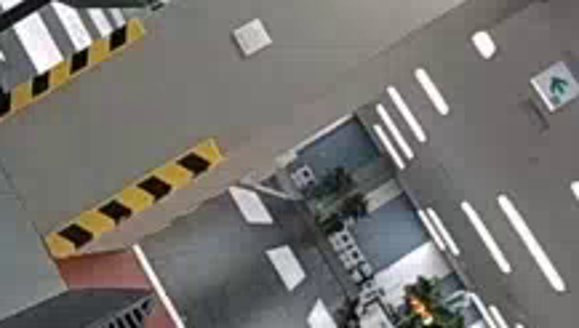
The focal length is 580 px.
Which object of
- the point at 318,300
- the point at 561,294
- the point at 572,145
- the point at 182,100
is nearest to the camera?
the point at 182,100

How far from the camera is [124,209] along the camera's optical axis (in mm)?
2505

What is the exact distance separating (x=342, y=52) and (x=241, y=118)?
505mm

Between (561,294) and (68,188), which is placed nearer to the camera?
(68,188)

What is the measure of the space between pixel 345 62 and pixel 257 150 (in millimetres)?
639

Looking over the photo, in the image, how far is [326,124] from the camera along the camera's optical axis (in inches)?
120.56

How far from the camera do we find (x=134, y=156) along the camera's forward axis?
2480mm

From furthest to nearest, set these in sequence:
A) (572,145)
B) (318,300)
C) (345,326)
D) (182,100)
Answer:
(345,326) → (318,300) → (572,145) → (182,100)

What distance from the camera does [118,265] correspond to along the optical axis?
3047 millimetres

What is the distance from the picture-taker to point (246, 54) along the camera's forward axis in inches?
97.07

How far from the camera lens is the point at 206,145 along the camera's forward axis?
244.3cm

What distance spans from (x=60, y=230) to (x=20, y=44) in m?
1.645

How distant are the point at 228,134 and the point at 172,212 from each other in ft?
2.303

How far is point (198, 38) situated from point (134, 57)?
28.3 cm

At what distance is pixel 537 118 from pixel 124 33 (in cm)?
301.7

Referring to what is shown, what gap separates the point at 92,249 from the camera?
2.691 metres

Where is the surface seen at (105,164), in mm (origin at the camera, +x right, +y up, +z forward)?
(-750, 3, 2493)

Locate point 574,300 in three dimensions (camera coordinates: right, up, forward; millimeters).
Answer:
(3125, -1496, 6071)

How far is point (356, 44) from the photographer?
240.5cm

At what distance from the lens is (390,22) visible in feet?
7.853

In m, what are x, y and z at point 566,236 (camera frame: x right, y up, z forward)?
(2.562, -0.669, 5.116)

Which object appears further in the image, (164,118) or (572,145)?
(572,145)
